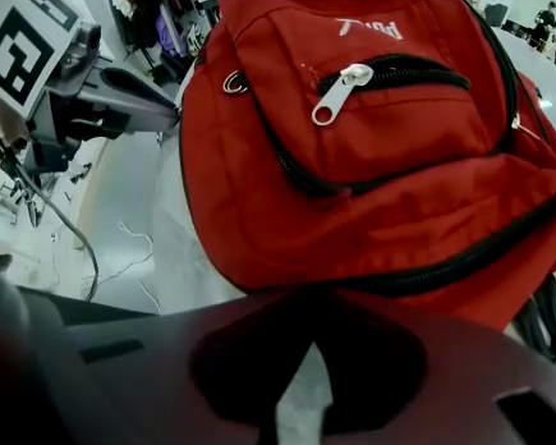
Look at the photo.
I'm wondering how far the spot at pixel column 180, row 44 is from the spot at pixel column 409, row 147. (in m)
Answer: About 2.557 meters.
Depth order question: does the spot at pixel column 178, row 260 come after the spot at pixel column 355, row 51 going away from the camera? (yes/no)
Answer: Yes.
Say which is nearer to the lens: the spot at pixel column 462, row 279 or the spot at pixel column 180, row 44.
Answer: The spot at pixel column 462, row 279 is closest.
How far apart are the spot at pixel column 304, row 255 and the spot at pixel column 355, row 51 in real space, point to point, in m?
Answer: Just about 0.123 meters.
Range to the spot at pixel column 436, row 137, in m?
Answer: Somewhere near 0.083 meters.
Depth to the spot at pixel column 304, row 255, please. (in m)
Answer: 0.094 meters from the camera.
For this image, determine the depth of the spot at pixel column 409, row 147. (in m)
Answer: Estimated at 0.087 meters.
